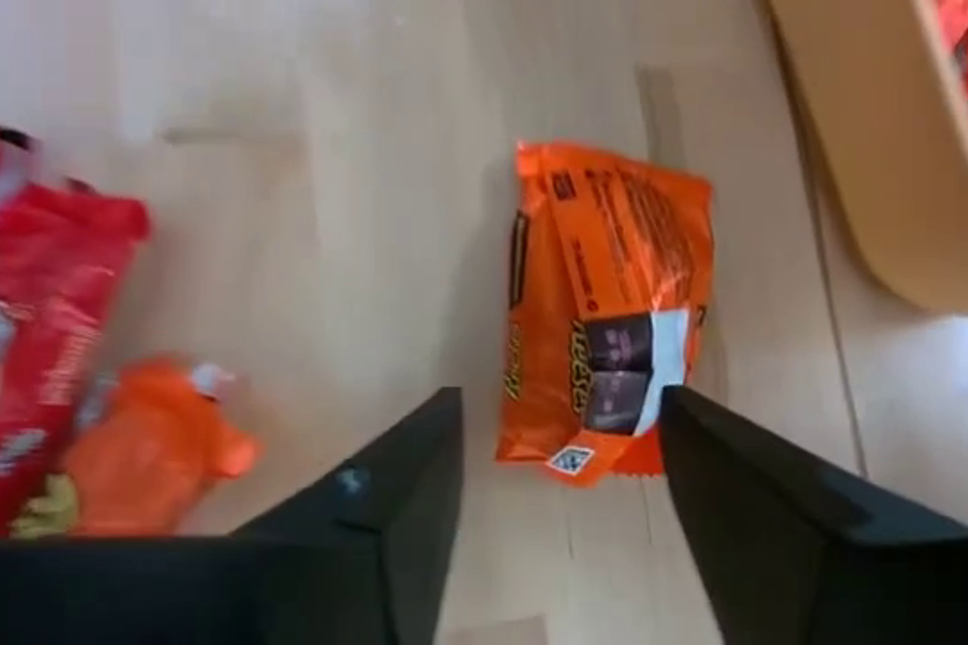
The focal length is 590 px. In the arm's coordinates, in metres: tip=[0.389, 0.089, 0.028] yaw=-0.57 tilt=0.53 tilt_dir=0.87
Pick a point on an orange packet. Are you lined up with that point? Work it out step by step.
Orange packet: pixel (603, 335)
Where the gripper would land: (564, 419)
Error right in the image ≈ 0.008 m
Error up in the image ≈ 0.017 m
Image right, in the arm's axes = (cos(yaw), sin(yaw)) = (cos(-0.57), sin(-0.57)) = (0.842, -0.540)
Image up, in the arm's axes = (-sin(yaw), cos(yaw)) = (0.540, 0.842)
Move = error right * image right + error up * image up = 0.008 * (0.842, -0.540) + 0.017 * (0.540, 0.842) = (0.016, 0.010) m
Goal = tip + move = (0.389, 0.089) + (0.016, 0.010) = (0.405, 0.099) m
Length of the move = sqrt(0.016^2 + 0.010^2) = 0.019 m
Lined up (within 0.02 m)? 0.019 < 0.02, so yes
